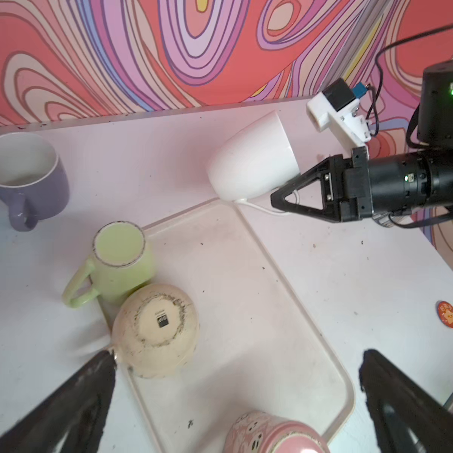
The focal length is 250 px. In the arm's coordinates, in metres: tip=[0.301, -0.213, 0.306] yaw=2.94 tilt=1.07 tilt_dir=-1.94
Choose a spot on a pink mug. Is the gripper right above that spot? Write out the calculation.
Pink mug: pixel (262, 433)
Spot straight below the gripper: (169, 391)
Offset right in the picture ≈ 0.087 m
Offset up in the picture ≈ -0.036 m
Picture right, in the arm's axes = (cos(yaw), sin(yaw)) = (cos(2.94), sin(2.94)) = (-0.980, 0.200)
Picture up, in the arm's axes = (-sin(yaw), cos(yaw)) = (-0.200, -0.980)
Move = offset right × picture right + offset up × picture up = 0.087 × (-0.980, 0.200) + (-0.036) × (-0.200, -0.980) = (-0.078, 0.053) m
New position = tip + move = (0.301, -0.213) + (-0.078, 0.053) = (0.223, -0.160) m
Distance to move = √((-0.078)² + 0.053²) = 0.094 m
Lined up (within 0.02 m)? 0.094 ≥ 0.02, so no
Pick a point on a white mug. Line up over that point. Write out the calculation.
White mug: pixel (251, 165)
Spot straight below the gripper: (169, 391)
Offset right in the picture ≈ 0.048 m
Offset up in the picture ≈ 0.197 m
Picture right, in the arm's axes = (cos(yaw), sin(yaw)) = (cos(2.94), sin(2.94)) = (-0.980, 0.200)
Picture up, in the arm's axes = (-sin(yaw), cos(yaw)) = (-0.200, -0.980)
Move = offset right × picture right + offset up × picture up = 0.048 × (-0.980, 0.200) + 0.197 × (-0.200, -0.980) = (-0.086, -0.183) m
New position = tip + move = (0.301, -0.213) + (-0.086, -0.183) = (0.215, -0.396) m
Distance to move = √((-0.086)² + (-0.183)²) = 0.202 m
Lined up already (within 0.02 m)? 0.202 ≥ 0.02, so no
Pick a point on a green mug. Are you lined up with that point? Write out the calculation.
Green mug: pixel (118, 266)
Spot straight below the gripper: (169, 391)
Offset right in the picture ≈ -0.078 m
Offset up in the picture ≈ 0.108 m
Picture right, in the arm's axes = (cos(yaw), sin(yaw)) = (cos(2.94), sin(2.94)) = (-0.980, 0.200)
Picture up, in the arm's axes = (-sin(yaw), cos(yaw)) = (-0.200, -0.980)
Move = offset right × picture right + offset up × picture up = -0.078 × (-0.980, 0.200) + 0.108 × (-0.200, -0.980) = (0.055, -0.121) m
New position = tip + move = (0.301, -0.213) + (0.055, -0.121) = (0.356, -0.334) m
Distance to move = √(0.055² + (-0.121)²) = 0.133 m
Lined up (within 0.02 m)? 0.133 ≥ 0.02, so no
